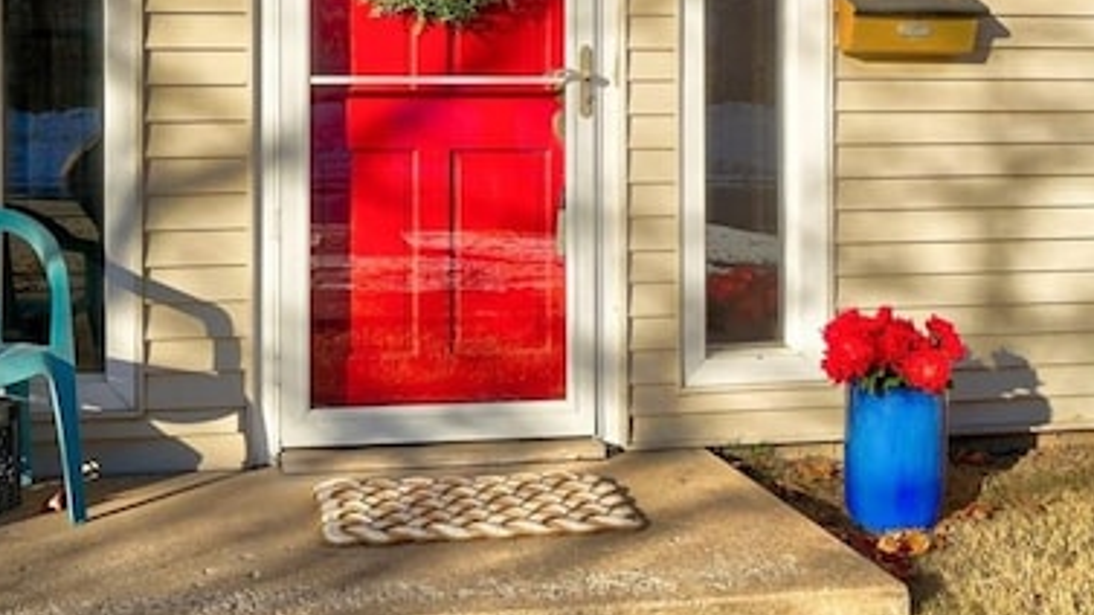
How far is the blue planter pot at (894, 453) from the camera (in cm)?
347.3
